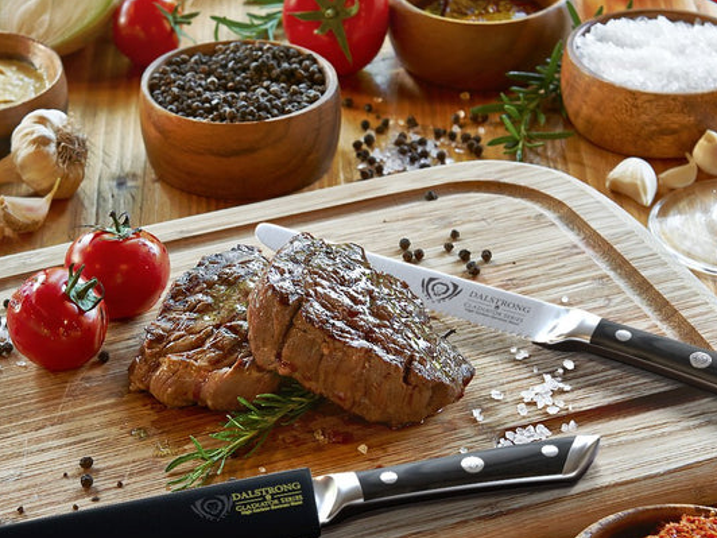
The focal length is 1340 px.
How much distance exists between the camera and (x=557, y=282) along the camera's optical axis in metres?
2.06

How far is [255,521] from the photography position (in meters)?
1.52

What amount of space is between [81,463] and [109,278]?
337mm

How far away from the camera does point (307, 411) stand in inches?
70.3

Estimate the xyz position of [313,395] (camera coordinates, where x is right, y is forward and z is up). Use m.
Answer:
(-0.06, 1.77, -0.17)

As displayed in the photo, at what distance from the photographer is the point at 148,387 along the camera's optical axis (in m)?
1.81

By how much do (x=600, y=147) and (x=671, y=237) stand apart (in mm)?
310

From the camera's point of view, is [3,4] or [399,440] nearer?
[399,440]

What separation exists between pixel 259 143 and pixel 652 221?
0.66 meters

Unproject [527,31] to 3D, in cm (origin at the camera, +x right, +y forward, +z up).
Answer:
(31, 252, 44)

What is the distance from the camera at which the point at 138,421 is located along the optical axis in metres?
1.78

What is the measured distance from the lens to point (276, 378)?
1773mm

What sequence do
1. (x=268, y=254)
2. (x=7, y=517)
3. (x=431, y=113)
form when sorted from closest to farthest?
(x=7, y=517)
(x=268, y=254)
(x=431, y=113)

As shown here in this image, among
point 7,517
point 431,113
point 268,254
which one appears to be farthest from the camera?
point 431,113

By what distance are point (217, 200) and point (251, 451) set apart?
2.34 ft

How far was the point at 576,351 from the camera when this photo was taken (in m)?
1.90

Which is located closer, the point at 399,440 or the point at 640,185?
the point at 399,440

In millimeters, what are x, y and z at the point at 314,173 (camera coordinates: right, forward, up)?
(-77, 2350, 167)

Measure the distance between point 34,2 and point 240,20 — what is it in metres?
0.47

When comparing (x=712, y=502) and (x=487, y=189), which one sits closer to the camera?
(x=712, y=502)

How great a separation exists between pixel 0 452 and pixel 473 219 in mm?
869

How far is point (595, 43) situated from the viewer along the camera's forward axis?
2458mm

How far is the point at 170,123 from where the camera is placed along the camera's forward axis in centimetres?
223
